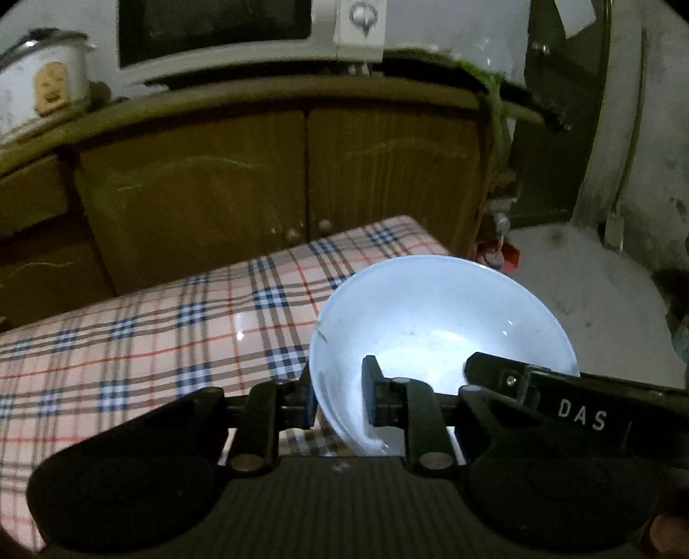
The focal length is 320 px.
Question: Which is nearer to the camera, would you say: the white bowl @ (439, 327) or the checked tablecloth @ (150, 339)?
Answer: The white bowl, by the look of it.

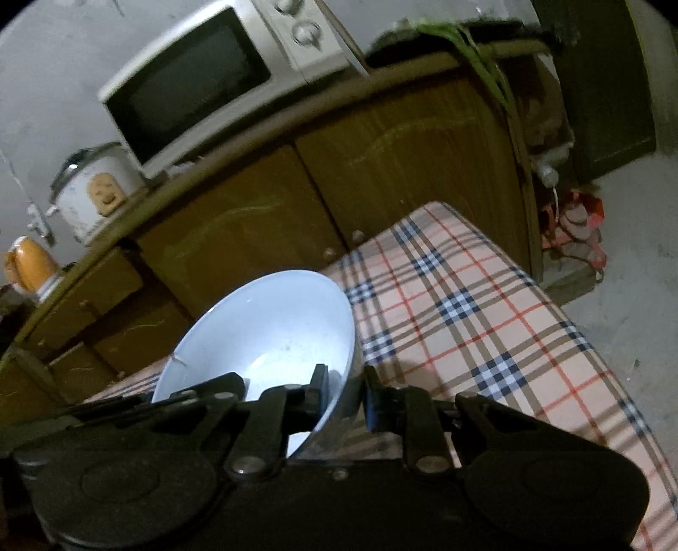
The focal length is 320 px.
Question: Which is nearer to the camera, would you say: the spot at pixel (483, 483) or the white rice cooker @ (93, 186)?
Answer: The spot at pixel (483, 483), by the look of it.

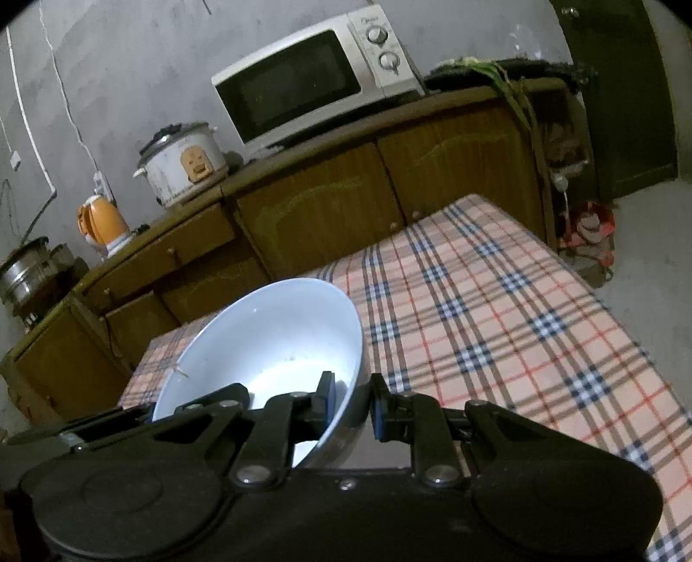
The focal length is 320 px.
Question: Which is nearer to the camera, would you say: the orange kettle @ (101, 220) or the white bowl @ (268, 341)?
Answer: The white bowl, by the look of it.

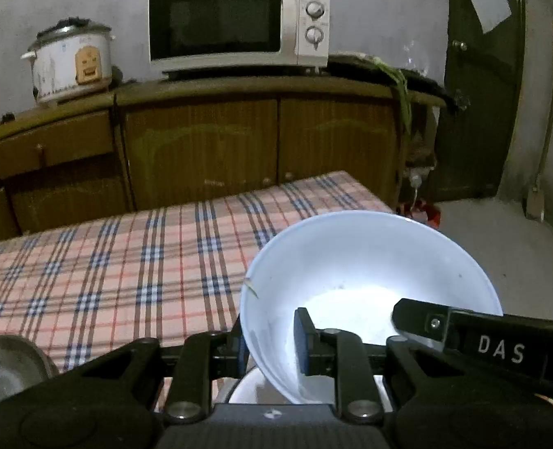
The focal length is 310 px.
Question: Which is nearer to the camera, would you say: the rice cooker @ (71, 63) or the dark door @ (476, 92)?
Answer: The rice cooker, by the look of it.

